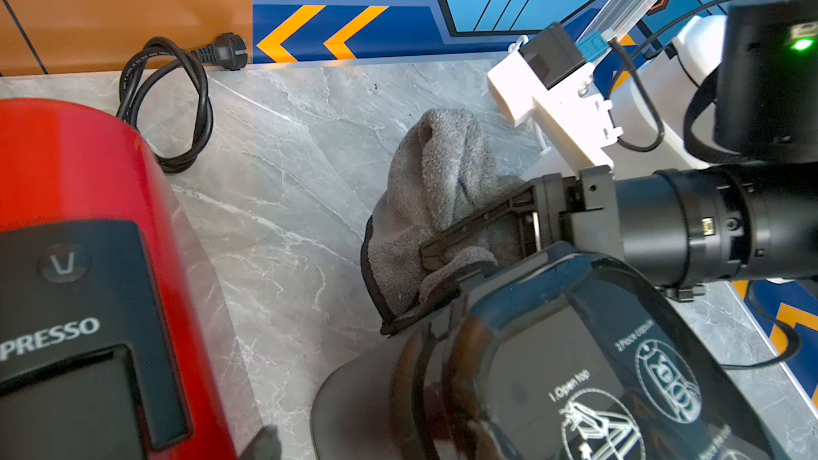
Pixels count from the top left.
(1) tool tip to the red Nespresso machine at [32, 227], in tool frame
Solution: The hand-frame displacement from the fingertips to the red Nespresso machine at [32, 227] is 4.2 inches to the left, 1.5 inches up and 1.6 inches forward.
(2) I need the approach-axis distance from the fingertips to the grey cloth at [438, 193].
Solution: The forward distance from the fingertips along the gripper's pointing direction to the grey cloth at [438, 193] is 5.7 inches.
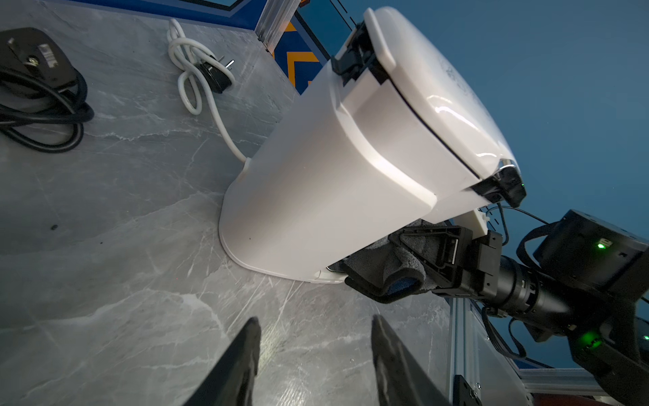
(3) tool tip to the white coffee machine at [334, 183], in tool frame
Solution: The hand-frame displacement from the fingertips to the white coffee machine at [334, 183] is 0.4 inches to the right, 1.1 inches up and 3.2 inches forward.
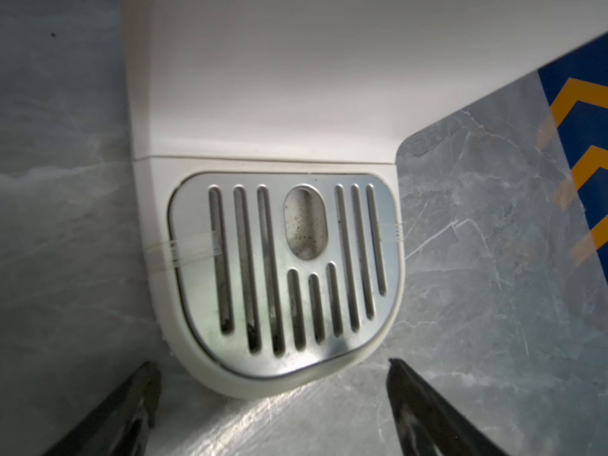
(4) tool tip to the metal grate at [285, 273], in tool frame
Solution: The hand-frame displacement from the fingertips to the metal grate at [285, 273] is 0.1 inches to the right, 1.2 inches up and 0.6 inches forward.
